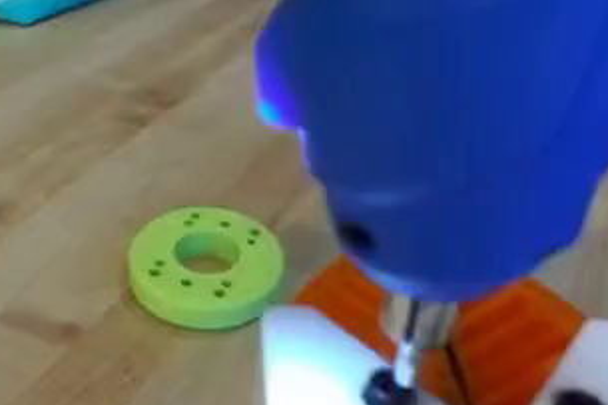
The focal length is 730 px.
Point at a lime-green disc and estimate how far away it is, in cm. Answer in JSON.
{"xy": [206, 254], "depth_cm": 43.1}
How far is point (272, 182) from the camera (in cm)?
50.6
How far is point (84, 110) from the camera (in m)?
0.57
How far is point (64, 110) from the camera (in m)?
0.56
